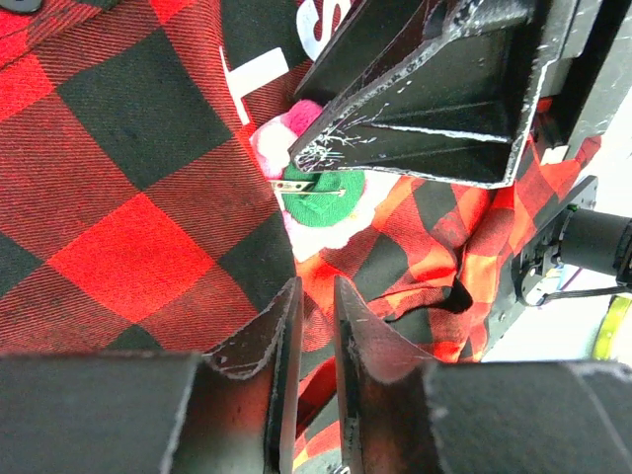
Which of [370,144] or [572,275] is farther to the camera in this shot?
[572,275]

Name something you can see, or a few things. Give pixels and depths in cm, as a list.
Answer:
- garment [119,227]: 13.4 cm
- brooch [316,202]: 18.3 cm

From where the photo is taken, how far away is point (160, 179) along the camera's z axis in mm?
135

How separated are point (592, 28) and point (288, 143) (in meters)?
0.110

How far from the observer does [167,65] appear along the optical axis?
0.412ft

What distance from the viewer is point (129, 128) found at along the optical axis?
0.413 feet

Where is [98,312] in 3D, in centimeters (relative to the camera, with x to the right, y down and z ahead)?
(-7.9, 2.6, 13.5)

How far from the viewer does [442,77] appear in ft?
0.376

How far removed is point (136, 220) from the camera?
13.6 centimetres

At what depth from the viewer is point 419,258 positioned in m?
0.252

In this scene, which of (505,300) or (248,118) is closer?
(248,118)

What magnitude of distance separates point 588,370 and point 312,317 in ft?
0.526

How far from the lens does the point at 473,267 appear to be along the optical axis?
0.954 feet

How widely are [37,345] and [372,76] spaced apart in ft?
0.456

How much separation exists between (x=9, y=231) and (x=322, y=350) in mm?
138

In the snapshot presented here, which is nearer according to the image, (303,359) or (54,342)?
(54,342)

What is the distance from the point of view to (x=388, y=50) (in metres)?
0.115

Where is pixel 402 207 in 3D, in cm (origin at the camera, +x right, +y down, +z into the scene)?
(5.1, -1.9, 24.2)
